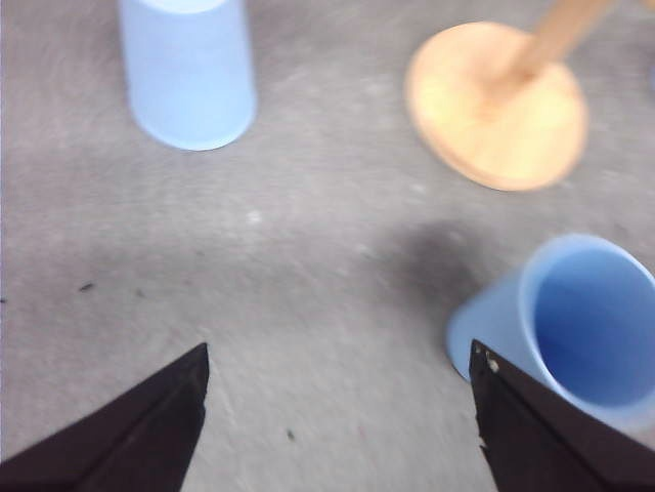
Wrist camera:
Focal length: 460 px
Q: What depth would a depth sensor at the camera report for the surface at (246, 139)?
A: about 33.1 centimetres
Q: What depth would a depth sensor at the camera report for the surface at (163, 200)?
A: about 30.5 centimetres
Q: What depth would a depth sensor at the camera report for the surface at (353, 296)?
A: about 31.3 centimetres
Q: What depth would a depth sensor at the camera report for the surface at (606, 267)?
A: about 24.7 centimetres
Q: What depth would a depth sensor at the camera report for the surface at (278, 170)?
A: about 32.9 centimetres
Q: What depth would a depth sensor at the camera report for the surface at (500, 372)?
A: about 10.7 centimetres
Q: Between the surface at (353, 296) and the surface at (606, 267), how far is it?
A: about 14.9 centimetres
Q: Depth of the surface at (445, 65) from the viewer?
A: about 37.7 centimetres
